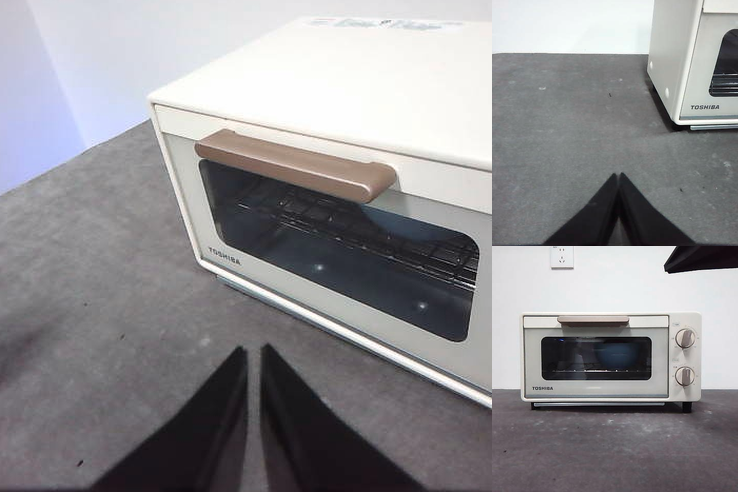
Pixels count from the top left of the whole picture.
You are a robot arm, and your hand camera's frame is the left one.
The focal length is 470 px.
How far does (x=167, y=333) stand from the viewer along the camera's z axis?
44.9 centimetres

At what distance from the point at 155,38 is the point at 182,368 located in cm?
64.2

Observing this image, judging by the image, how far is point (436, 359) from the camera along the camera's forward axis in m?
0.32

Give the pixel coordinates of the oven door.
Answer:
(349, 279)

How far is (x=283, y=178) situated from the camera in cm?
28.3

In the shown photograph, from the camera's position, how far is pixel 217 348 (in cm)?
42.4

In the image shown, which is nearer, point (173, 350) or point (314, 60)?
point (314, 60)

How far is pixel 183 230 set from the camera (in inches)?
22.86

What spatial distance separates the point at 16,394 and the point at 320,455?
42.1 centimetres

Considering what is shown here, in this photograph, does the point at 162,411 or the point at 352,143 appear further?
the point at 162,411

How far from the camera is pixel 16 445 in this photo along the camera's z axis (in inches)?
14.98

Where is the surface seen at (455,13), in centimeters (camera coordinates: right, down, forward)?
(24.8, -27.4, 56.1)

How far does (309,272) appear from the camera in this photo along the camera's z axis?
0.37 m

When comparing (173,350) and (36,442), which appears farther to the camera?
(173,350)

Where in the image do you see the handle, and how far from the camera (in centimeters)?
[295, 166], 27.4 centimeters

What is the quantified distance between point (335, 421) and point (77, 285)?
491 millimetres

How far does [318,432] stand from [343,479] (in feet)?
0.04

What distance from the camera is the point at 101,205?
26.21 inches

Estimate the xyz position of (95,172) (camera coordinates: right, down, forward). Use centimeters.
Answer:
(-23.8, -11.7, 75.5)
